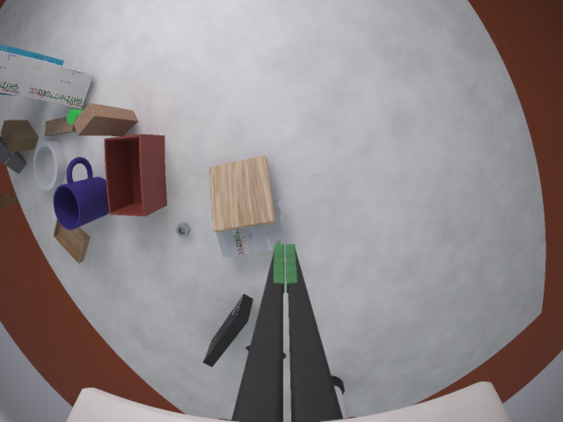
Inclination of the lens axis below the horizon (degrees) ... 76
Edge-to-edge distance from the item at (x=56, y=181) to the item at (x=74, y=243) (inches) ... 1.8
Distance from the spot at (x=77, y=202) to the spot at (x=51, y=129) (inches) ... 8.1
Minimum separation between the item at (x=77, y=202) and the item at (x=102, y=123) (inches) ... 2.5
